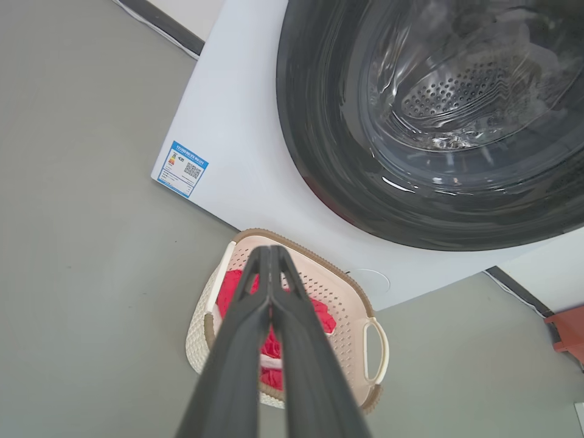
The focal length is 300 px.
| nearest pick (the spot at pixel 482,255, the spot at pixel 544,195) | The spot at pixel 544,195. |
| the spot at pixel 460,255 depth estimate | 58.8 cm. |
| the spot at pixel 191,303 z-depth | 56.6 cm. |
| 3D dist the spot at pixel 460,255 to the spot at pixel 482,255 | 3.8 cm. |
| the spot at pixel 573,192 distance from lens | 43.3 cm. |
